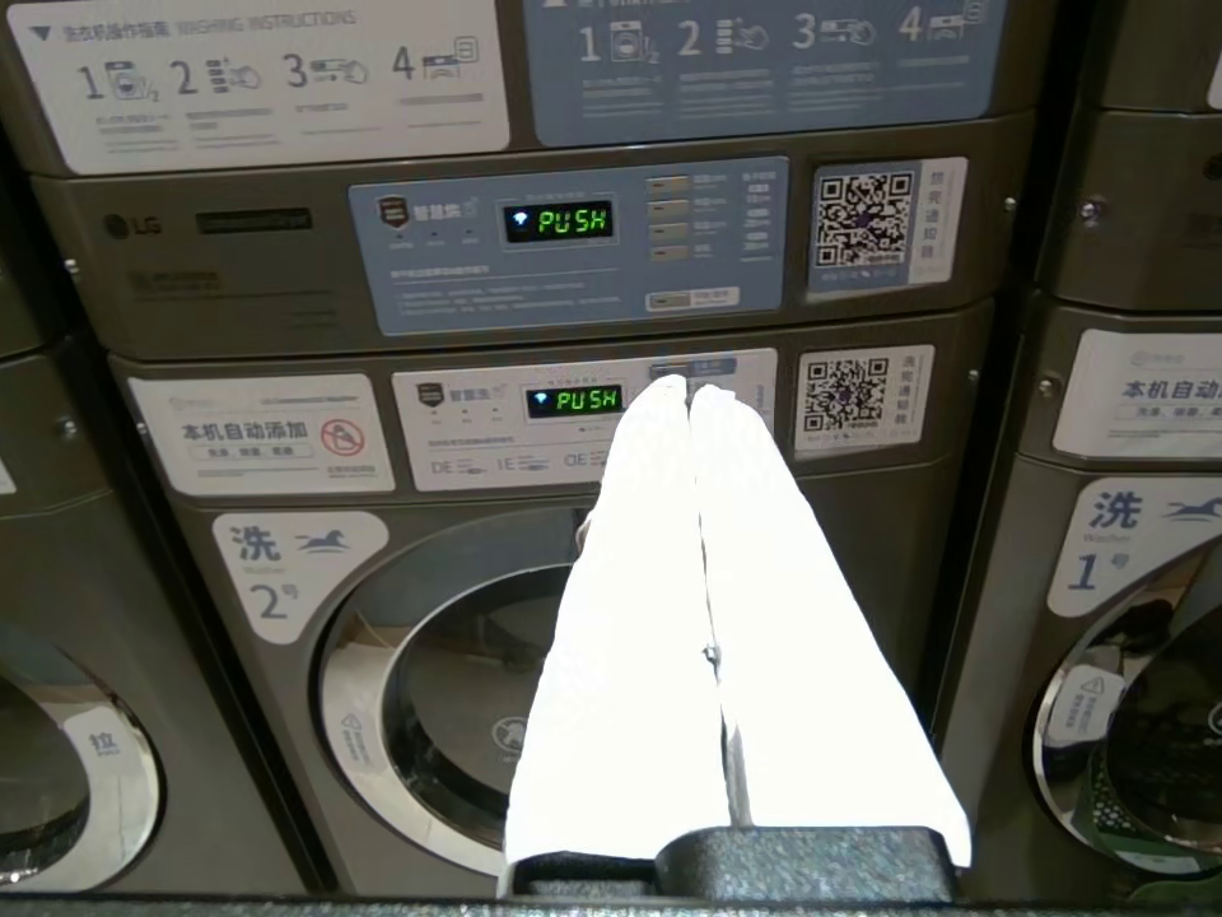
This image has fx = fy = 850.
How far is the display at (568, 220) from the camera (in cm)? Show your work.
Physical span ≈ 6.9 cm
Edge pixels: (506, 224), (611, 218)
Apparent span = √((611 - 506)² + (224 - 218)²) = 105 px
Depth = focal length · physical span / apparent span = 850 · 6.9 / 105 = 55.9 cm
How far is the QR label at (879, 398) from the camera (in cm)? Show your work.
Physical span ≈ 10.0 cm
Edge pixels: (798, 405), (926, 394)
Apparent span = √((926 - 798)² + (405 - 394)²) = 128 px
Depth = focal length · physical span / apparent span = 850 · 10.0 / 128 = 66.4 cm
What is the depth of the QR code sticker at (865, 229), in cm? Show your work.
Physical span ≈ 6.1 cm
Edge pixels: (865, 173), (865, 265)
Apparent span = 265 - 173 = 92 px
Depth = focal length · physical span / apparent span = 850 · 6.1 / 92 = 56.4 cm
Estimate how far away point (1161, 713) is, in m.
0.816
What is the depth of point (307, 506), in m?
0.682
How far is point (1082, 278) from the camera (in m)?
0.596
